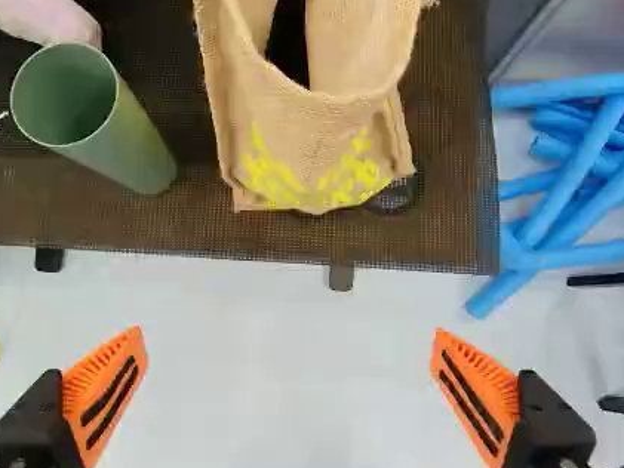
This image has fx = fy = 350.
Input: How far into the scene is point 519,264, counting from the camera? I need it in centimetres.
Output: Looks like 93.0cm.
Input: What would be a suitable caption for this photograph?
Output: Orange gripper facing a burlap bag and green cup
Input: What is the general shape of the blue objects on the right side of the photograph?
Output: Long, thin cylinders
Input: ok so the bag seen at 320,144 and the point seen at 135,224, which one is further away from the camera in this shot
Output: My answer is the point seen at 135,224.
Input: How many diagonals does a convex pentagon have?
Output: A convex pentagon has five diagonals.
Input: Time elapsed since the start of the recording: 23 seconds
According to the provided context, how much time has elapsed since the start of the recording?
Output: 23 seconds
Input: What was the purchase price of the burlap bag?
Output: The price of the bag cannot be determined from the photograph.
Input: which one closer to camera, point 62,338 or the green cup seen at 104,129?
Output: The green cup seen at 104,129, it seems.
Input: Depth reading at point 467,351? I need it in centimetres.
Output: The depth is 15.5cm.
